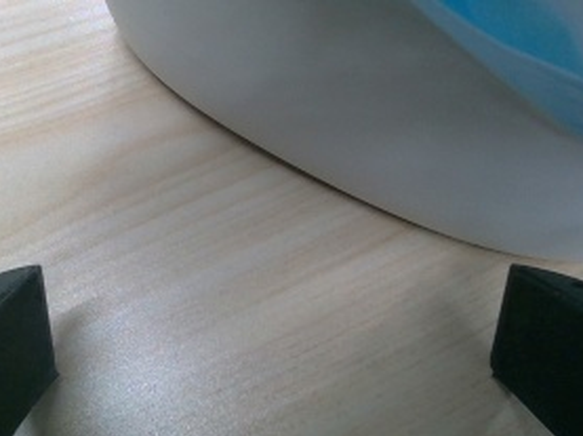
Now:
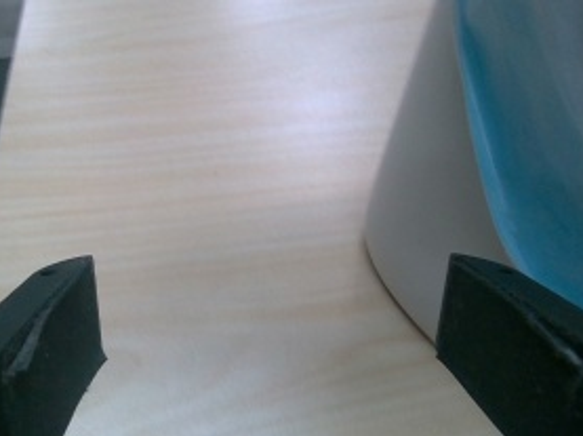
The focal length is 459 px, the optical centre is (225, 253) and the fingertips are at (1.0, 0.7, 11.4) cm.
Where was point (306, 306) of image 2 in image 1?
[36, 123]
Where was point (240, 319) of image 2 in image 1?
out of view
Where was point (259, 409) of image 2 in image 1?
out of view
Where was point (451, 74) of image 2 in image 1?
out of view
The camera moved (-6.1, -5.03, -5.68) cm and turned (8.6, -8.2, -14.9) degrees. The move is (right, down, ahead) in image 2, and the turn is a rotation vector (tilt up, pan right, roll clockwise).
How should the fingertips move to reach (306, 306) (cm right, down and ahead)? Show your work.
In image 1: (36, 123)
Lens distortion: small
With the camera's turn undone = (36, 123) rotated by (-8.6, 8.2, 14.9) degrees = (141, 166)
Disparity in x = 141 − 306 = -165 px
Pixels from centre = 141 − 225 = -84 px
Depth = (focal length × move right − pixels from centre × move ahead) ÷ disparity = (459 × (-6.1) − (-84) × (-5.68)) ÷ (-165) = (-2799.9 − 477.12) ÷ (-165) = -3277.02 ÷ (-165) = 19.9 cm
Right of the camera = (x − centre x) × depth ÷ focal length = (306 − 225) × 19.9 ÷ 459 = 3.5 cm
Down from the camera = (y − centre y) × depth ÷ focal length = (306 − 253) × 19.9 ÷ 459 = 2.3 cm
From the fingertips = (right, down, depth) − fingertips = (3.5, 2.3, 19.9) − (1.0, 0.7, 11.4) = (2.5, 1.6, 8.5) cm
Between the fingers? no
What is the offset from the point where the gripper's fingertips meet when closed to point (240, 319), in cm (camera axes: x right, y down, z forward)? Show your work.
In image 1: out of view, so can't triangulate
Depth ≈ 19.4 cm
Right of the camera = (x − centre x) × depth ÷ focal length = (240 − 225) × 19.4 ÷ 459 = 0.6 cm
Down from the camera = (y − centre y) × depth ÷ focal length = (319 − 253) × 19.4 ÷ 459 = 2.8 cm
From the fingertips = (right, down, depth) − fingertips = (0.6, 2.8, 19.4) − (1.0, 0.7, 11.4) = (-0.4, 2.1, 8.0) cm
Between the fingers? no
